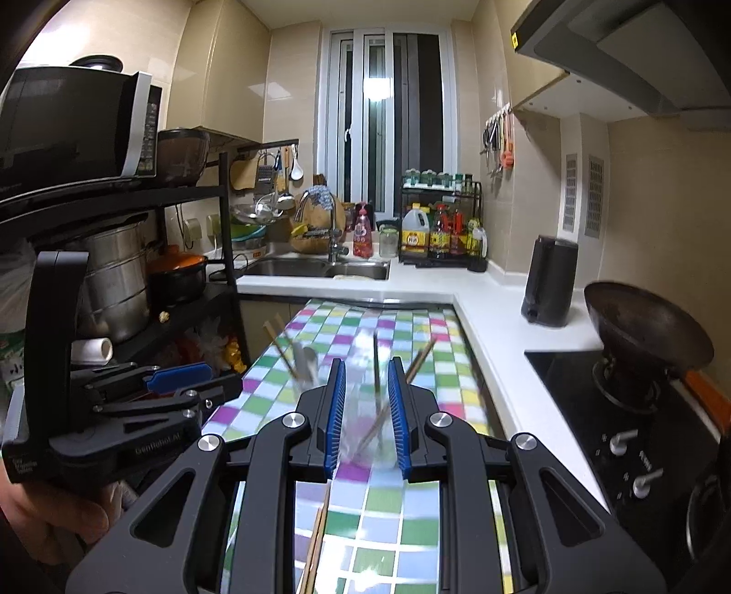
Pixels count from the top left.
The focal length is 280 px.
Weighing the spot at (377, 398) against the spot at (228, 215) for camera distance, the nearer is the spot at (377, 398).
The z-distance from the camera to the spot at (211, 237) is 1.303 m.
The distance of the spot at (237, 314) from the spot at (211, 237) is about 0.570 m.
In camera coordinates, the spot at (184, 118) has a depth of 0.783 m.
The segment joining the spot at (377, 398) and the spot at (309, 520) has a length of 0.192 m.
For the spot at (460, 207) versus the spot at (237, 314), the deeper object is the spot at (460, 207).
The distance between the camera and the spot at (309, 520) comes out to 0.272 m.
